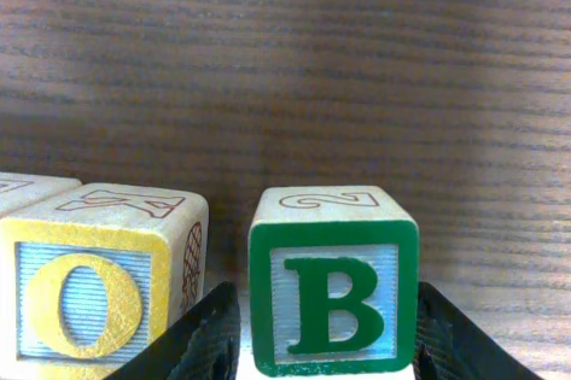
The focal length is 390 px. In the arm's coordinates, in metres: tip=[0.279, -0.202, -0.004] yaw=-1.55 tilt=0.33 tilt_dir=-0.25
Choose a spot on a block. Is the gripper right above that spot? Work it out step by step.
Block: pixel (334, 234)
Spot straight below the gripper: (316, 305)
Offset right in the picture: about 0.002 m
Offset up in the picture: about 0.025 m
Picture right, in the arm's axes = (cos(yaw), sin(yaw)) = (cos(-1.55), sin(-1.55)) = (0.021, -1.000)
Picture up, in the arm's axes = (-sin(yaw), cos(yaw)) = (1.000, 0.021)
Move = offset right * picture right + offset up * picture up = 0.002 * (0.021, -1.000) + 0.025 * (1.000, 0.021) = (0.025, -0.001) m
Target = tip + move = (0.279, -0.202) + (0.025, -0.001) = (0.304, -0.203) m
Distance to move = sqrt(0.025^2 + (-0.001)^2) = 0.025 m
Lined up (within 0.02 m)? 0.025 >= 0.02, so no
